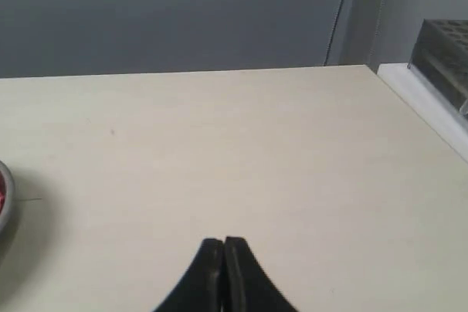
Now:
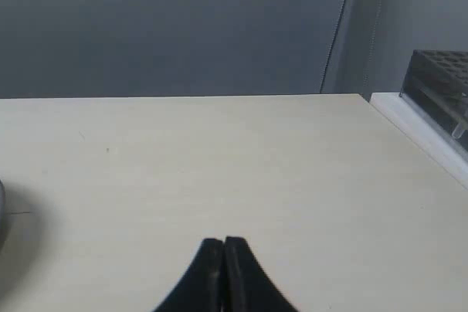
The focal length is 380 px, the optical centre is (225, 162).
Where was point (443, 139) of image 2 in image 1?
[451, 115]
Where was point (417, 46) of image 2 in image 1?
[427, 14]
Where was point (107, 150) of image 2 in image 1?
[112, 132]
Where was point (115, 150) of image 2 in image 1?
[120, 133]
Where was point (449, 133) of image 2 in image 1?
[457, 109]
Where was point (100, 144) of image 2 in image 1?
[105, 126]
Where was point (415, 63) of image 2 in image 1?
[425, 34]
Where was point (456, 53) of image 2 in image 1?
[467, 23]
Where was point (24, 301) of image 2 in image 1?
[39, 289]
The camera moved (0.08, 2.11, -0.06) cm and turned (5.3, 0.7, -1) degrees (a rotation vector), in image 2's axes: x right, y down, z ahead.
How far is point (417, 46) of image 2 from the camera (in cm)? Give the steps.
Match in image 1: (427, 14)
Lens distortion: small
Without the rotation = (427, 14) rotated by (-5.3, -0.7, 1) degrees = (417, 57)
Shift in y = 57 − 46 = 11 px
Pixels from centre = 57 − 162 = -105 px
Depth = (focal length × move down − pixels from centre × move ahead) ÷ shift = (380 × 2.11 − (-105) × (-0.06)) ÷ 11 = (801.8 − 6.3) ÷ 11 = 795.5 ÷ 11 = 72.3 cm
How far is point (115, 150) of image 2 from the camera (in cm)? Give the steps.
Match in image 1: (120, 133)
Lens distortion: small
Without the rotation = (120, 133) rotated by (-5.3, -0.7, 1) degrees = (116, 166)
Shift in y = 166 − 150 = 16 px
Pixels from centre = 166 − 162 = 4 px
Depth = (focal length × move down − pixels from centre × move ahead) ÷ shift = (380 × 2.11 − 4 × (-0.06)) ÷ 16 = (801.8 − (-0.24)) ÷ 16 = 802.04 ÷ 16 = 50.1 cm
